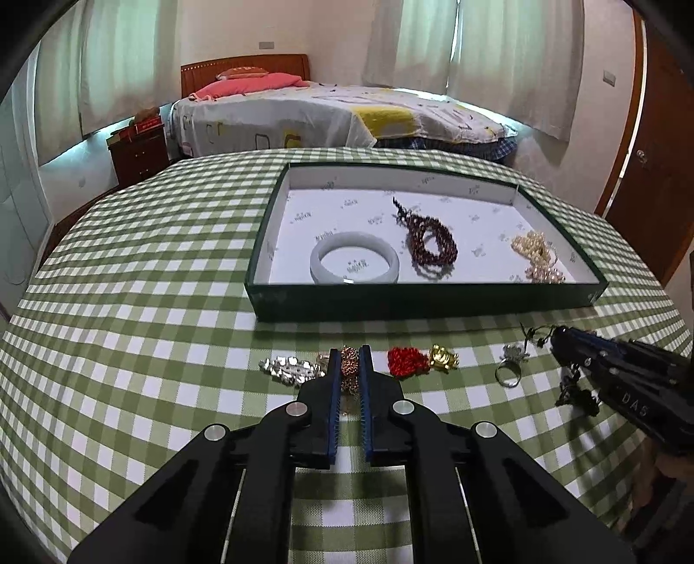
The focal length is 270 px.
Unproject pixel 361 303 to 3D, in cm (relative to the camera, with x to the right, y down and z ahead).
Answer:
(0.7, 0.8, 16.2)

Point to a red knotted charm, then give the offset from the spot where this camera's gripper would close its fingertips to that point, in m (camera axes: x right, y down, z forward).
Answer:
(406,363), offset (0.033, 0.007, 0.017)

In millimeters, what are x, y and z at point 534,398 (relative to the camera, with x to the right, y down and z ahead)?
(123, 72, 136)

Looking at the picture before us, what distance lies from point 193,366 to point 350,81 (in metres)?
2.68

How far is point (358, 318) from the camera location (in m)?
0.17

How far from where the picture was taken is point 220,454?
0.05m

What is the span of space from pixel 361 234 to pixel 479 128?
1.26 metres

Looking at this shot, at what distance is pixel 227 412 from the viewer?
125mm

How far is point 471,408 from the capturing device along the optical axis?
134 millimetres

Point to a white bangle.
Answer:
(353,262)

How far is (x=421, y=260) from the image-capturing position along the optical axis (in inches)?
8.46

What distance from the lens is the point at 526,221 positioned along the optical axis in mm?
308

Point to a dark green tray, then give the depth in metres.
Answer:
[425, 299], 0.164 metres

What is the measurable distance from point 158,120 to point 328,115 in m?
1.75

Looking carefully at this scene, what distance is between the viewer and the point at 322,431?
68 millimetres

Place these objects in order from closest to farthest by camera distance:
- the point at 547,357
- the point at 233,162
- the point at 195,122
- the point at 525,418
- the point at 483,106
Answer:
the point at 525,418 → the point at 547,357 → the point at 233,162 → the point at 195,122 → the point at 483,106

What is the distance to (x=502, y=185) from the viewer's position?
1.047 feet

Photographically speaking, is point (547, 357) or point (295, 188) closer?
point (547, 357)

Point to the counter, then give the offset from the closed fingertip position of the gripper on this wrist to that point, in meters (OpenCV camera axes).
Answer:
(130, 303), offset (-0.186, -0.023, 0.037)

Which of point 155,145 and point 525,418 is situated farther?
point 155,145

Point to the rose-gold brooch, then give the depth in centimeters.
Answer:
[348, 357], 13.3 centimeters

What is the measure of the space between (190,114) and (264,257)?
68.88 inches

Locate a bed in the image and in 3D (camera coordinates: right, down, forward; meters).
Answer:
(326, 112), at (-0.060, -0.441, 0.552)
